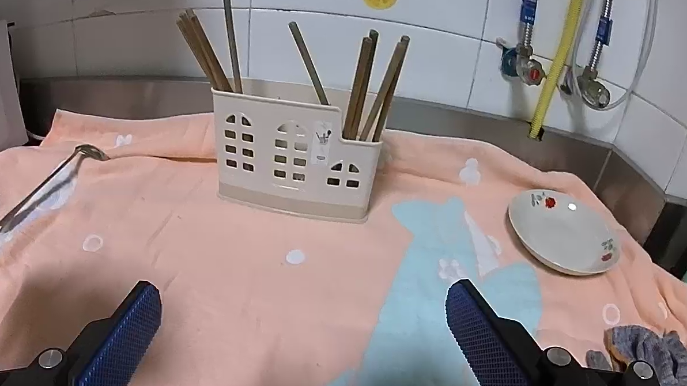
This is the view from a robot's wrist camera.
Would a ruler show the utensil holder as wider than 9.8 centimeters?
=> Yes
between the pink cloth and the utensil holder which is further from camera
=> The utensil holder
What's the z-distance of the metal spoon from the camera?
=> Around 45.7 centimeters
